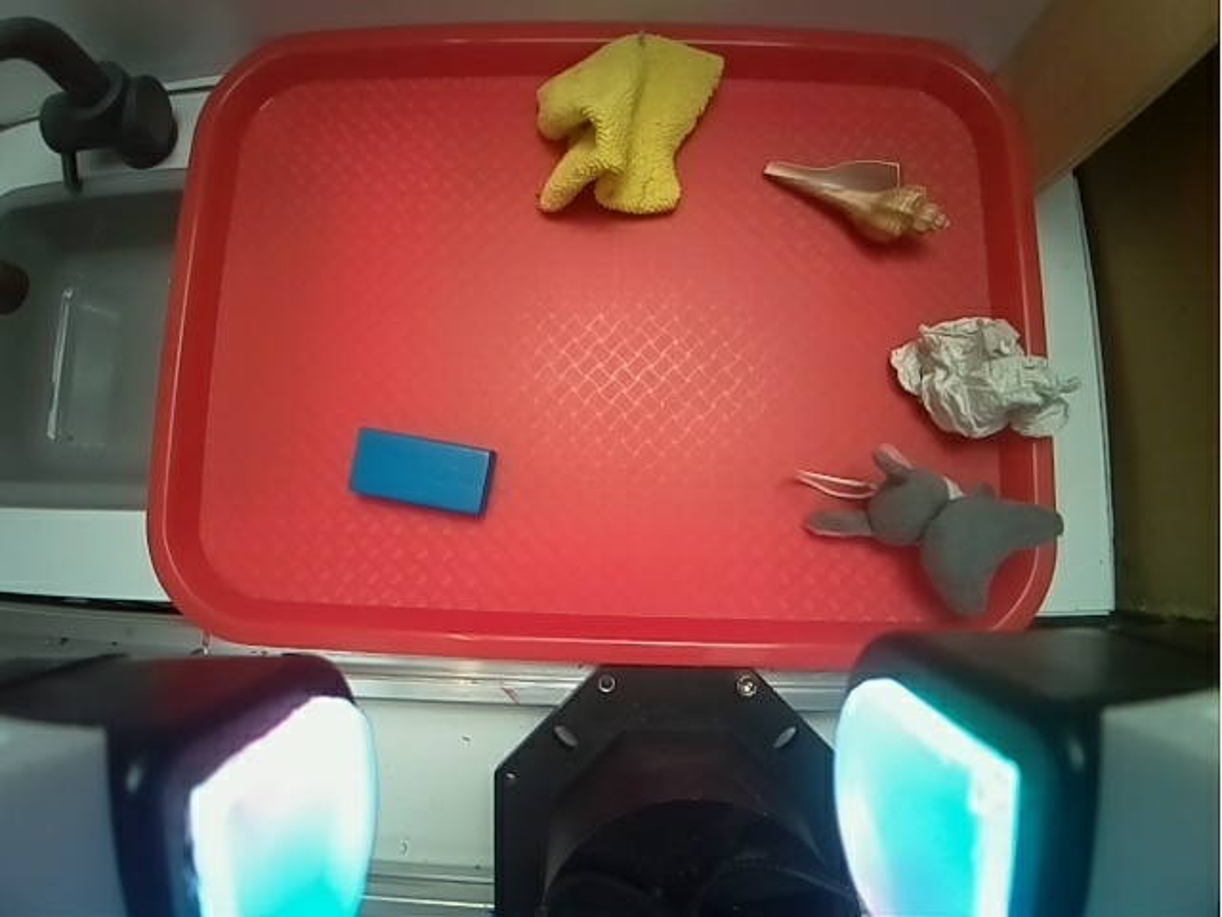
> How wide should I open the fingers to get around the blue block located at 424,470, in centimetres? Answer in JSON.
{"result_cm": 3.1}
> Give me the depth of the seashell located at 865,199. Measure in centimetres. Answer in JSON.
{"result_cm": 30.7}
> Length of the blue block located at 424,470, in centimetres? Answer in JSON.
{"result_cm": 6.9}
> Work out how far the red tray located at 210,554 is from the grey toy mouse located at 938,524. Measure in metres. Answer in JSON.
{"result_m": 0.347}
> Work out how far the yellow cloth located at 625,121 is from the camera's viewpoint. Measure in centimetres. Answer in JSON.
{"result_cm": 30.1}
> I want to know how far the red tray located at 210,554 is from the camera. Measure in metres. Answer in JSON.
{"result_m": 0.310}
